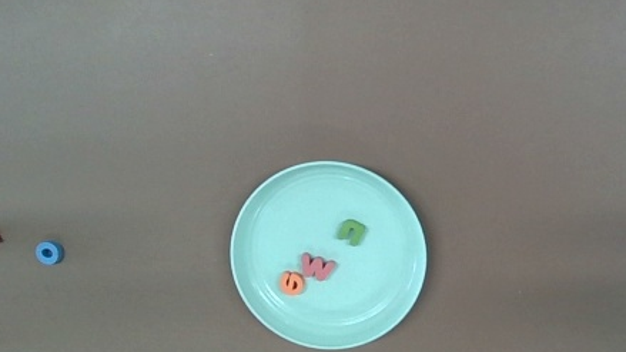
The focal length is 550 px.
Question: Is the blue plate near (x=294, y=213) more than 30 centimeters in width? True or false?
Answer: False

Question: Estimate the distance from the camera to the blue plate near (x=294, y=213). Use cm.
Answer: ~57.0 centimeters

